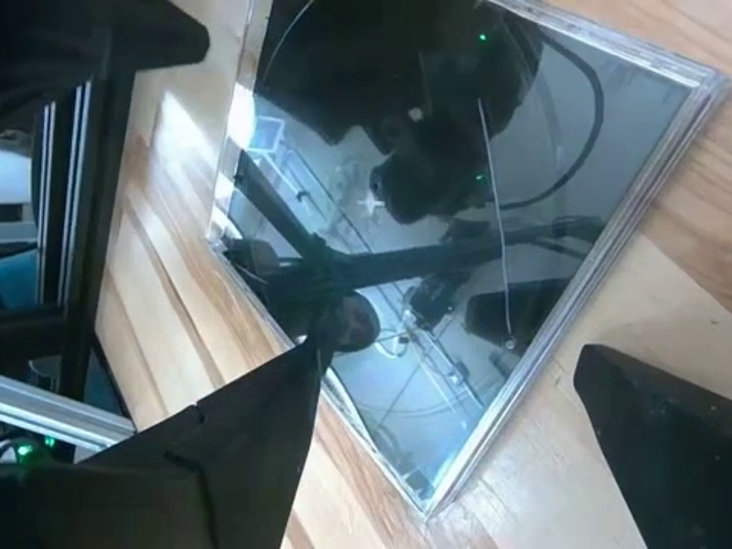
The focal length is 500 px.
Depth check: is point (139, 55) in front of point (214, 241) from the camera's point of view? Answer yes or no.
Yes.

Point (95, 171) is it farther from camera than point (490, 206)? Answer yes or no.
Yes.

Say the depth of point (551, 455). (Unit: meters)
0.111

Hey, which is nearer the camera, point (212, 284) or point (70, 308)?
point (212, 284)

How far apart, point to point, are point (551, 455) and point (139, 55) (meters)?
0.193

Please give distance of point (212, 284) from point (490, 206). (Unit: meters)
0.152

